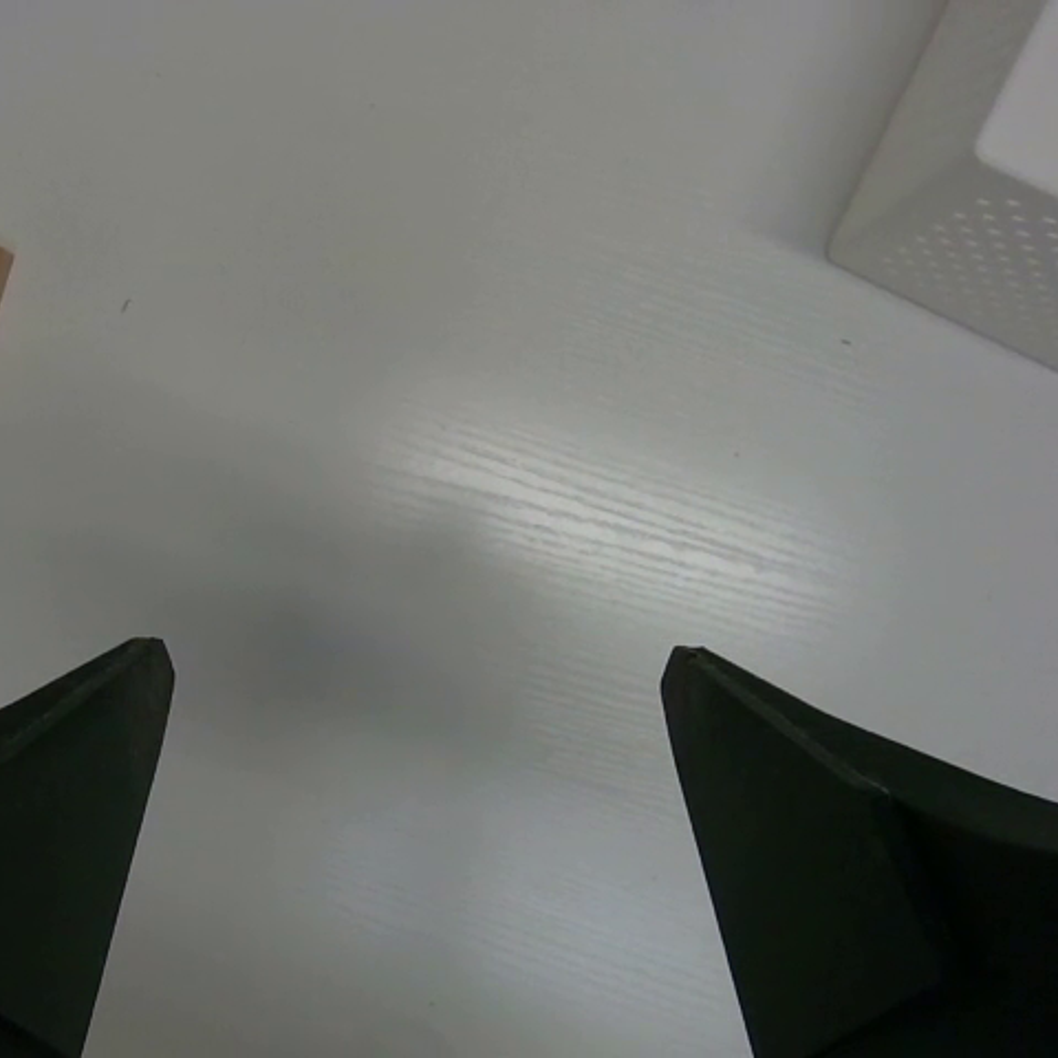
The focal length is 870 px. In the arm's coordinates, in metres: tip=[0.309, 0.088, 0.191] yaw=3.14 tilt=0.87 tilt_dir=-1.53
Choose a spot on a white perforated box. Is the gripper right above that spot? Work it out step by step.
White perforated box: pixel (1006, 188)
Going straight down, the gripper lands at: (439, 601)
Error right in the picture ≈ 0.171 m
Error up in the picture ≈ 0.125 m
Picture right, in the arm's axes = (cos(yaw), sin(yaw)) = (cos(3.14), sin(3.14)) = (-1.000, 0.002)
Picture up, in the arm's axes = (-sin(yaw), cos(yaw)) = (-0.002, -1.000)
Move = error right × picture right + error up × picture up = 0.171 × (-1.000, 0.002) + 0.125 × (-0.002, -1.000) = (-0.171, -0.125) m
New position = tip + move = (0.309, 0.088) + (-0.171, -0.125) = (0.138, -0.037) m
Distance to move = √((-0.171)² + (-0.125)²) = 0.212 m
Lined up (within 0.02 m)? 0.212 ≥ 0.02, so no
